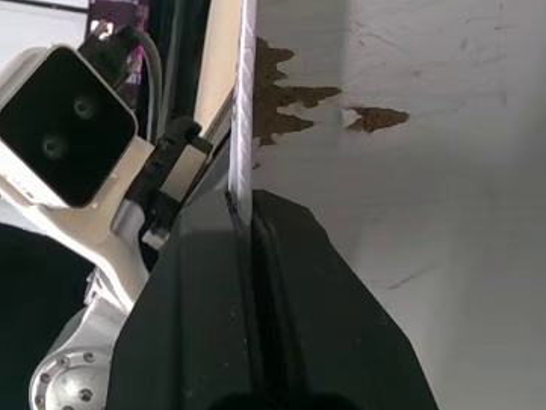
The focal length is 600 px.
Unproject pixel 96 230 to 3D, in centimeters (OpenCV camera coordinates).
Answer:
(-5.9, 0.9, 19.5)

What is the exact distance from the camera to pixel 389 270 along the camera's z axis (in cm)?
12.3

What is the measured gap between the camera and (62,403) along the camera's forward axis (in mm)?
296

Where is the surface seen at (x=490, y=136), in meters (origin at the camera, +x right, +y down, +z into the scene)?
(0.044, -0.014, 0.128)

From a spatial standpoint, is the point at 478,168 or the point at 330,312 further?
the point at 478,168

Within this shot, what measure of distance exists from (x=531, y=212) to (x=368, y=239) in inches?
1.35

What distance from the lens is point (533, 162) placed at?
13.0 cm

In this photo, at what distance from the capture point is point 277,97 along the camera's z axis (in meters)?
0.120

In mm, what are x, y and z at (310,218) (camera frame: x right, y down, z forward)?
(5, 2, 84)

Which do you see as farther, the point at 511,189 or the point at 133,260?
the point at 133,260

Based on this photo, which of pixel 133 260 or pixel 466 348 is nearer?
pixel 466 348

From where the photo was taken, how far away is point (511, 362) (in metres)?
0.128

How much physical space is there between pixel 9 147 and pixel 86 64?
0.038 meters

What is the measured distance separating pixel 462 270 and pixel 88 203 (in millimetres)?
116

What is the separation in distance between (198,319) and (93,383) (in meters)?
0.256

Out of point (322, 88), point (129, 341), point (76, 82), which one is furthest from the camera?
point (76, 82)

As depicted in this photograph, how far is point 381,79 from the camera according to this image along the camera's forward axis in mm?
124

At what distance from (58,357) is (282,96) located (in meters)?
0.230

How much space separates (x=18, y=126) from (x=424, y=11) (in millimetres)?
120

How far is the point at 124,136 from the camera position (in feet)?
0.638

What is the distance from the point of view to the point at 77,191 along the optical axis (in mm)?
186

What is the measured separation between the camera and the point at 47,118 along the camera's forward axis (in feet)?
0.590

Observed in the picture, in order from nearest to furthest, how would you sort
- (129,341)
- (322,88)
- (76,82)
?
(129,341), (322,88), (76,82)
